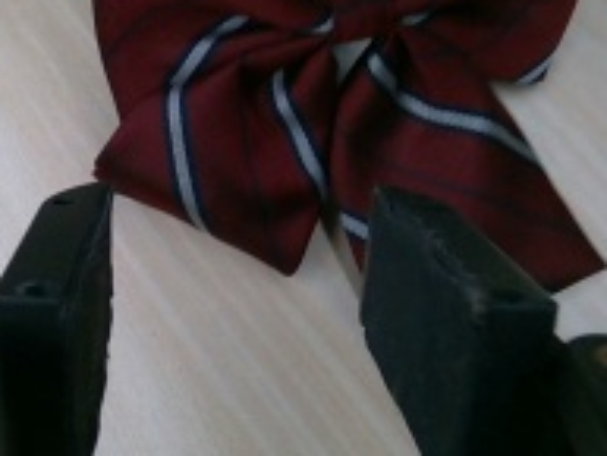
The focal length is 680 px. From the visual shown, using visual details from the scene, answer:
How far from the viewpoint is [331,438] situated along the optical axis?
0.664ft

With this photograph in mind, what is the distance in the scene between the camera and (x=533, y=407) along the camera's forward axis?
7.8 cm

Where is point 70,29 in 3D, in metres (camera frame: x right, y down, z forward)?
(-0.074, -0.064, 0.207)

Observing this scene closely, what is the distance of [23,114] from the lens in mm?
204

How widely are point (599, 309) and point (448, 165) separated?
0.060 meters

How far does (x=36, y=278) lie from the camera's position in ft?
0.234

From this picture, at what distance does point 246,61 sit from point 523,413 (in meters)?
0.115

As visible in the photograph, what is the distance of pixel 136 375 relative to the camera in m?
0.200

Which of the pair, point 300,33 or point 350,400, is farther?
point 350,400

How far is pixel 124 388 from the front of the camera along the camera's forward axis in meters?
0.199

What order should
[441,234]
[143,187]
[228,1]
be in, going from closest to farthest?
[441,234]
[228,1]
[143,187]

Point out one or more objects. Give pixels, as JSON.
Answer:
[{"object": "striped bow tie", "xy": [341, 92]}]

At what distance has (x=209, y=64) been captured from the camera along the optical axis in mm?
173

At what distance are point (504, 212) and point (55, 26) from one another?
0.146m

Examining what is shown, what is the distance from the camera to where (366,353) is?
0.205m

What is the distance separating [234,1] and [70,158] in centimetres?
7.8

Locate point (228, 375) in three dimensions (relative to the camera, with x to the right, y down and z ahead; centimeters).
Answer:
(-2.3, 4.3, 20.2)

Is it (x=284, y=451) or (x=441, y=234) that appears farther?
(x=284, y=451)
